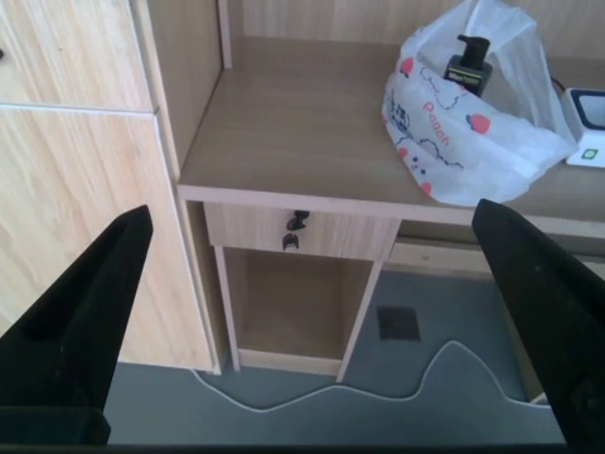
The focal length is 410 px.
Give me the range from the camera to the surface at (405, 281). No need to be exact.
About 1.18 metres
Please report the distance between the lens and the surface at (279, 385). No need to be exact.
About 0.99 metres
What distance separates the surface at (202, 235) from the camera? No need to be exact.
About 0.66 metres
